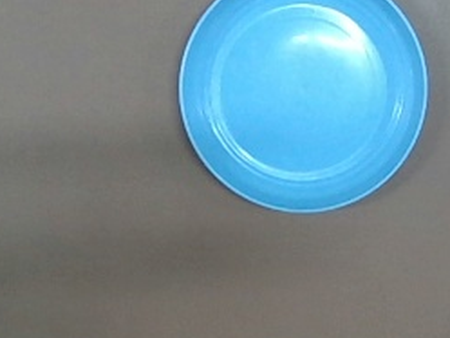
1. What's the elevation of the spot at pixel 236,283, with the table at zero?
It's 0.0cm up.
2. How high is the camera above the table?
It's 58.0cm up.
